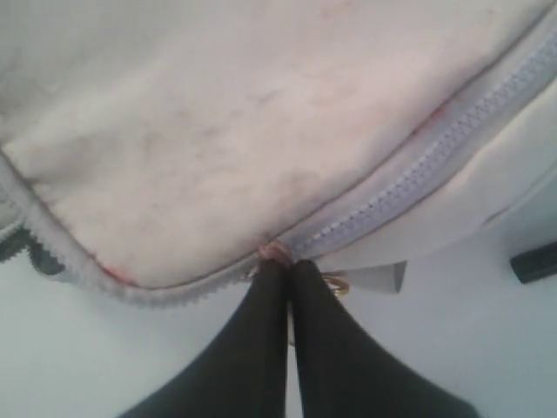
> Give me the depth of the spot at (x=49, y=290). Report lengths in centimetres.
27.4 centimetres
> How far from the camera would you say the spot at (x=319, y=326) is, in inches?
3.3 inches
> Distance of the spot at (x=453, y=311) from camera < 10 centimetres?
no
